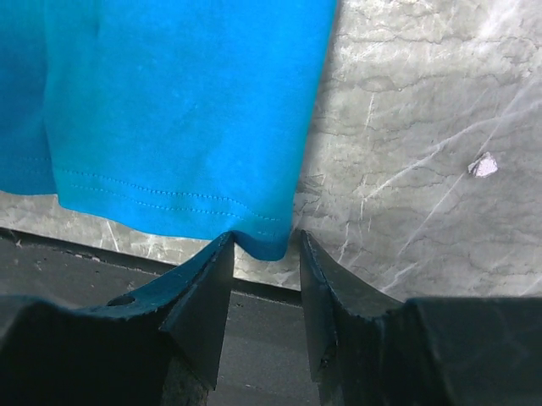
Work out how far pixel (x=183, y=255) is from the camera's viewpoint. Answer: 0.170 metres
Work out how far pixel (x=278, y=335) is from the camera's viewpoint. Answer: 0.174 metres
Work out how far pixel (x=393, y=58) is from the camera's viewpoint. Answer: 0.116 metres
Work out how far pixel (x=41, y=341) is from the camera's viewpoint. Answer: 0.036 metres
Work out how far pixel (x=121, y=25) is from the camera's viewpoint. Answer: 0.127 metres
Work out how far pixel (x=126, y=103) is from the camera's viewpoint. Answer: 0.137 metres
